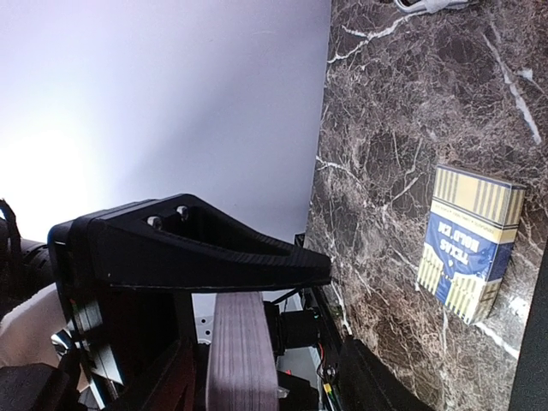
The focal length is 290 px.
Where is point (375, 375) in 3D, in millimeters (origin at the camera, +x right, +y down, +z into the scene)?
(29, 45, 66)

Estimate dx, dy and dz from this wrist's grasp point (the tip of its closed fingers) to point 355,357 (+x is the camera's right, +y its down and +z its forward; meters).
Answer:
(0.027, -0.006, -0.016)

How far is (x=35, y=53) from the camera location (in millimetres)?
370

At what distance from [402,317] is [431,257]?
92mm

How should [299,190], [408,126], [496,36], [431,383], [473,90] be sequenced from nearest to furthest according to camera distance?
1. [496,36]
2. [473,90]
3. [431,383]
4. [408,126]
5. [299,190]

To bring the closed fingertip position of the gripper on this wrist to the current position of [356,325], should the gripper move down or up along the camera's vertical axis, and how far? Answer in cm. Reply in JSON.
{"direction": "down", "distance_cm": 9.9}

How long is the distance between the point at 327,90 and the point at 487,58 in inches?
12.06

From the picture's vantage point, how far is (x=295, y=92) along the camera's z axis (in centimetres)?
47.9

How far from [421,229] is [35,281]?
276mm

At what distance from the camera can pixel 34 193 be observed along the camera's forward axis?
476 mm

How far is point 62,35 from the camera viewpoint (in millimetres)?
371

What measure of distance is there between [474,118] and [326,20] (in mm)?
369

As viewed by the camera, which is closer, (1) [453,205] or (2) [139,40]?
(1) [453,205]

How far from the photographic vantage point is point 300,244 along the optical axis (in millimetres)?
593

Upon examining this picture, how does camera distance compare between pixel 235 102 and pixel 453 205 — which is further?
pixel 235 102

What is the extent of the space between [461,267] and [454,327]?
0.193 feet

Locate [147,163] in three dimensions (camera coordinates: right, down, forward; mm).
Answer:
(-212, -77, 493)

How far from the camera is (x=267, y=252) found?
117 millimetres

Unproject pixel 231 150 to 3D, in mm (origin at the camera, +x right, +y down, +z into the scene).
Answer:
(-60, -98, 505)

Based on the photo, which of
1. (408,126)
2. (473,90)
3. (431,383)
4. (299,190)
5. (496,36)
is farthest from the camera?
(299,190)

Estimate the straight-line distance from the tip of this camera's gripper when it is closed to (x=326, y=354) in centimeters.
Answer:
36.3

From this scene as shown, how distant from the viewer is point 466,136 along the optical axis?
170 millimetres

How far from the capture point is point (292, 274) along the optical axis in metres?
0.094

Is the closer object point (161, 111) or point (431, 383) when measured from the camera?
point (431, 383)

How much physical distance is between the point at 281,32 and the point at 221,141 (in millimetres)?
216

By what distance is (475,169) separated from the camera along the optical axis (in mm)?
164

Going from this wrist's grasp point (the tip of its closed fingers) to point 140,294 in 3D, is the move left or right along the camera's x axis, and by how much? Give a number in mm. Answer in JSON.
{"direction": "left", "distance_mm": 52}
